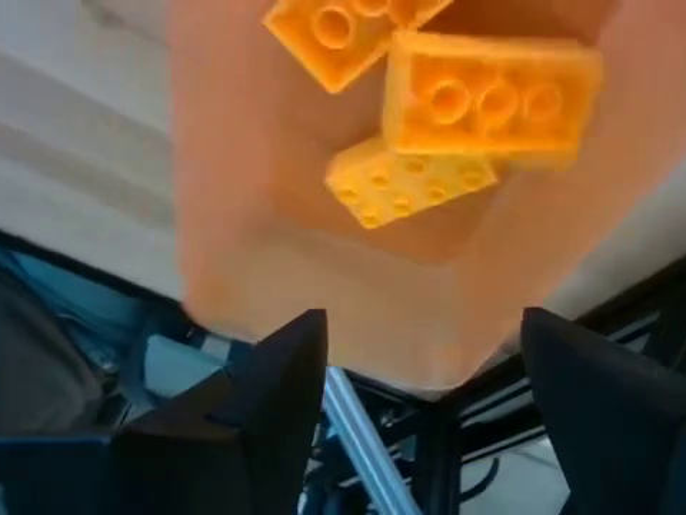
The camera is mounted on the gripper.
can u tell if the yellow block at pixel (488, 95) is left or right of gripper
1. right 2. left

1

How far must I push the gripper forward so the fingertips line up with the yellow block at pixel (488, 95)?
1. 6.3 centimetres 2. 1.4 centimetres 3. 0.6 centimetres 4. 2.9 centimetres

1

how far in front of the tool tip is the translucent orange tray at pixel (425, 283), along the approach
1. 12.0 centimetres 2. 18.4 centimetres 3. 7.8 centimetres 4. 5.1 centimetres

1

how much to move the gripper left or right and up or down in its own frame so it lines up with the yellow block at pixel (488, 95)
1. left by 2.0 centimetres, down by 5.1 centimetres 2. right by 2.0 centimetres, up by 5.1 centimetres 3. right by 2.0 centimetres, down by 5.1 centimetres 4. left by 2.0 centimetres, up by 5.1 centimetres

2

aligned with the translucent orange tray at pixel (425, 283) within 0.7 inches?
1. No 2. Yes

1

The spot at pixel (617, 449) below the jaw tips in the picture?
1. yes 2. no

1

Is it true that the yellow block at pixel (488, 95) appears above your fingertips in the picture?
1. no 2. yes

2

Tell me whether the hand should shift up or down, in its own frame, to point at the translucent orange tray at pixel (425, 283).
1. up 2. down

2

